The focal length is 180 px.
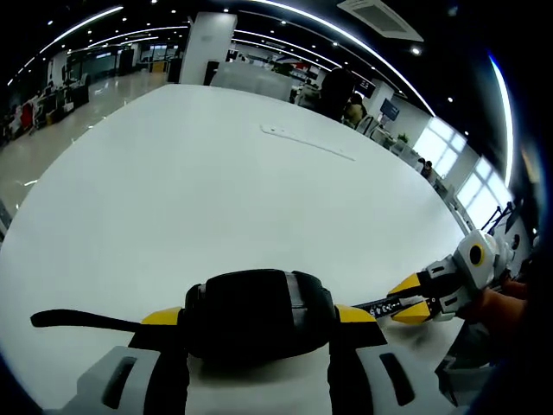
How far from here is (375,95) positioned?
417.6cm

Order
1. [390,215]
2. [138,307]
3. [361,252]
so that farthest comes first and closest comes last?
[390,215] > [361,252] > [138,307]

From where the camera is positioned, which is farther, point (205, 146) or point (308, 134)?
point (308, 134)

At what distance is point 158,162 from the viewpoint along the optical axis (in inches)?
9.03

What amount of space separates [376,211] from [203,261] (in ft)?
1.044

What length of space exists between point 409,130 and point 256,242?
263.57 inches

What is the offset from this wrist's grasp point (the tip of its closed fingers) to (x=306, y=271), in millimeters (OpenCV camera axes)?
(38, -3, 68)

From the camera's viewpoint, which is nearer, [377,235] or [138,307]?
[138,307]

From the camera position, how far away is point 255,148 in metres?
0.325

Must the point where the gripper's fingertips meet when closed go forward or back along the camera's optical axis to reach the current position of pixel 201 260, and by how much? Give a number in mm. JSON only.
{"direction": "forward", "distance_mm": 45}

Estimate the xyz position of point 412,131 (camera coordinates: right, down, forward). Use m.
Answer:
(4.680, -2.792, 3.949)

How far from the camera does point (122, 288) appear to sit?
116 millimetres

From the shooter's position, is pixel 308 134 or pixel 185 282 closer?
pixel 185 282

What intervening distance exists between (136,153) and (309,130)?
48.0 cm

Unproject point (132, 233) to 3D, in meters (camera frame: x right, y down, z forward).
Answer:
(-0.139, 0.015, 0.152)

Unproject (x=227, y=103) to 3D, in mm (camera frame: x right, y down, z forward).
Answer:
(-127, -376, 500)

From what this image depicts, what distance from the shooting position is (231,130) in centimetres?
35.3

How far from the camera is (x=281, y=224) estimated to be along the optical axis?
0.218 m

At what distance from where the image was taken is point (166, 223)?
0.173 m

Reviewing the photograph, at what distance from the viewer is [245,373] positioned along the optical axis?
10.5 cm

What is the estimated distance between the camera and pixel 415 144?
3948 mm

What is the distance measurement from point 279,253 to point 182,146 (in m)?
0.238

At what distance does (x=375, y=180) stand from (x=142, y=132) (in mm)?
565

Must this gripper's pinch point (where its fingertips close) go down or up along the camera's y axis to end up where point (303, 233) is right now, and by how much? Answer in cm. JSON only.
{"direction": "up", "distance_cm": 4.1}

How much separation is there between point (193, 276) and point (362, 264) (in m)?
0.201

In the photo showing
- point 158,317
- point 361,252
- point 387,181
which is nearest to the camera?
point 158,317

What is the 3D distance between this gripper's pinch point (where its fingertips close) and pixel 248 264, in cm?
6.2
